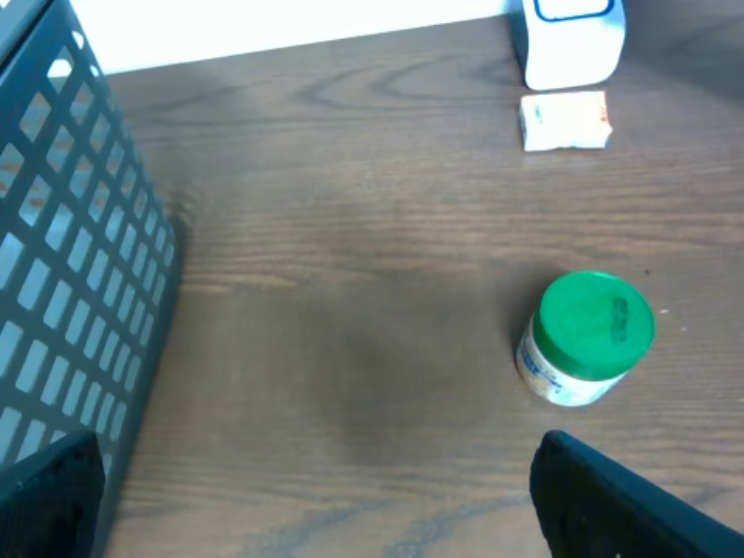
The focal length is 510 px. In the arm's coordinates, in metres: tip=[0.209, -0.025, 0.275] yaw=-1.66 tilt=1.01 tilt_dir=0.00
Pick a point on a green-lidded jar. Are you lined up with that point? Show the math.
Green-lidded jar: pixel (586, 340)
Going straight down, the gripper lands at: (372, 550)
Offset right in the image: about 0.136 m
Offset up in the image: about 0.105 m
Image right, in the arm's axes = (cos(yaw), sin(yaw)) = (cos(-1.66), sin(-1.66)) = (-0.089, -0.996)
Image up, in the arm's axes = (-sin(yaw), cos(yaw)) = (0.996, -0.089)
Move = offset right * image right + offset up * image up = 0.136 * (-0.089, -0.996) + 0.105 * (0.996, -0.089) = (0.092, -0.145) m
New position = tip + move = (0.209, -0.025) + (0.092, -0.145) = (0.301, -0.170) m
Length of the move = sqrt(0.092^2 + (-0.145)^2) = 0.172 m
Lined up (within 0.02 m)? 0.172 >= 0.02, so no
